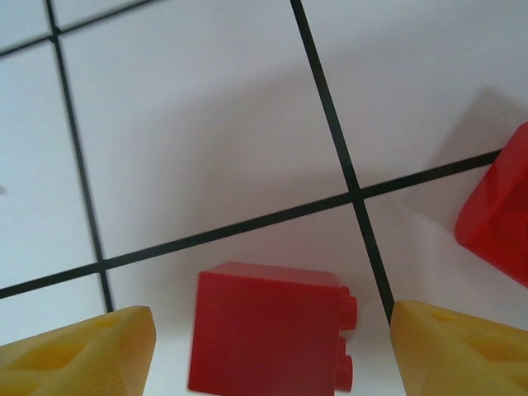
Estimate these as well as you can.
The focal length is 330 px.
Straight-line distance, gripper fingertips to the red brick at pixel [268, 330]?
0.9 centimeters

